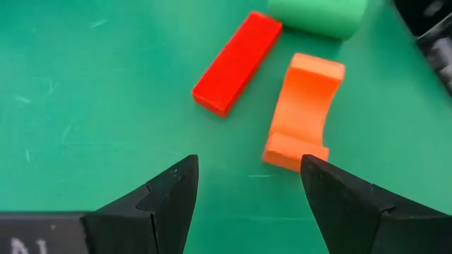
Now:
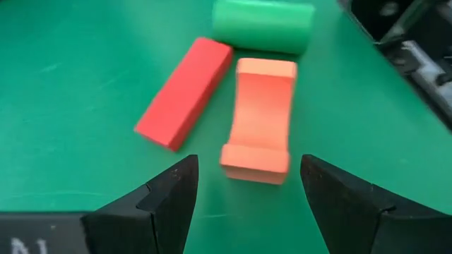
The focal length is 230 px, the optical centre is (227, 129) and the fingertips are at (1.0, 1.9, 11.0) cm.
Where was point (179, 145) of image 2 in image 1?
[227, 112]
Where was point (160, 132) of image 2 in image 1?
[215, 98]
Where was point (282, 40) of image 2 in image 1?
[331, 26]
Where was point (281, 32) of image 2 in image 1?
[332, 18]
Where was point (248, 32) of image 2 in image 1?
[301, 14]
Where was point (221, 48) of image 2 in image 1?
[272, 25]
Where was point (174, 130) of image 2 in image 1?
[229, 97]
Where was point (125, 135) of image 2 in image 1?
[178, 96]
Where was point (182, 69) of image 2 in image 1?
[236, 41]
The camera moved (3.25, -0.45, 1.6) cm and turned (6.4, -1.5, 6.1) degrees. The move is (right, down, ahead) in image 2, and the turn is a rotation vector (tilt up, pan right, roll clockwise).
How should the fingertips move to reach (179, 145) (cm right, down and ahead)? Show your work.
In image 1: (227, 112)
Lens distortion: small
Corrected for the turn = (227, 112) rotated by (-6.4, 1.5, -6.1) degrees = (233, 137)
Disparity in x = 233 − 179 = 54 px
Pixels from centre = 233 − 227 = 6 px
Depth = (focal length × move right − pixels from centre × move ahead) ÷ disparity = (230 × 3.25 − 6 × 1.6) ÷ 54 = (747.5 − 9.6) ÷ 54 = 737.9 ÷ 54 = 13.7 cm
Right of the camera = (x − centre x) × depth ÷ focal length = (179 − 227) × 13.7 ÷ 230 = -2.9 cm
Down from the camera = (y − centre y) × depth ÷ focal length = (145 − 129) × 13.7 ÷ 230 = 1.0 cm
Offset = (right, down, depth) − fingertips = (-2.9, 1.0, 13.7) − (1.0, 1.9, 11.0) = (-3.9, -0.9, 2.7) cm
Between the fingers? no
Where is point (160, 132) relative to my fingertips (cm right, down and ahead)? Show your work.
In image 1: (215, 98)
Lens distortion: small
Corrected for the turn = (215, 98) rotated by (-6.4, 1.5, -6.1) degrees = (219, 125)
Disparity in x = 219 − 160 = 59 px
Pixels from centre = 219 − 227 = -8 px
Depth = (focal length × move right − pixels from centre × move ahead) ÷ disparity = (230 × 3.25 − (-8) × 1.6) ÷ 59 = (747.5 − (-12.8)) ÷ 59 = 760.3 ÷ 59 = 12.9 cm
Right of the camera = (x − centre x) × depth ÷ focal length = (160 − 227) × 12.9 ÷ 230 = -3.8 cm
Down from the camera = (y − centre y) × depth ÷ focal length = (132 − 129) × 12.9 ÷ 230 = 0.2 cm
Offset = (right, down, depth) − fingertips = (-3.8, 0.2, 12.9) − (1.0, 1.9, 11.0) = (-4.8, -1.7, 1.9) cm
Between the fingers? no
